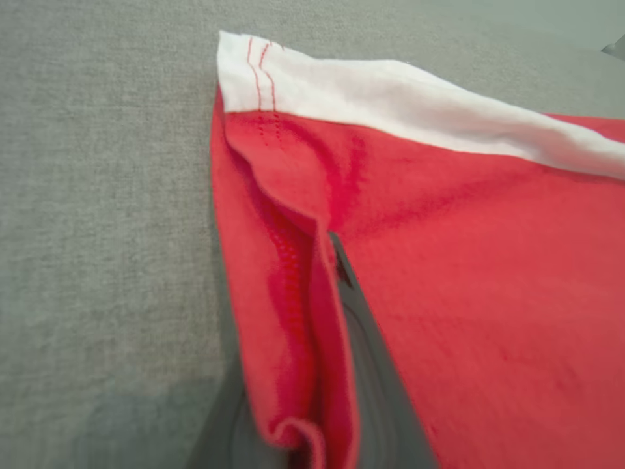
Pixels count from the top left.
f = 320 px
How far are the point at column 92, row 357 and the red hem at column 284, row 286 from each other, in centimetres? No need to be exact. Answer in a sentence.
The point at column 92, row 357 and the red hem at column 284, row 286 are 5cm apart.
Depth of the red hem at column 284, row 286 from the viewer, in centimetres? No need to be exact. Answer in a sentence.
The red hem at column 284, row 286 sits 8cm from the camera.
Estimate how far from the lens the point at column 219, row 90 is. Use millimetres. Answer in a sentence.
The distance between the lens and the point at column 219, row 90 is 114mm.
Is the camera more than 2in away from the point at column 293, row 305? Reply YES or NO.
YES
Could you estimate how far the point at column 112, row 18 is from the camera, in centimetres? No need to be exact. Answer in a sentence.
From the viewpoint of this photo, the point at column 112, row 18 is 12cm away.
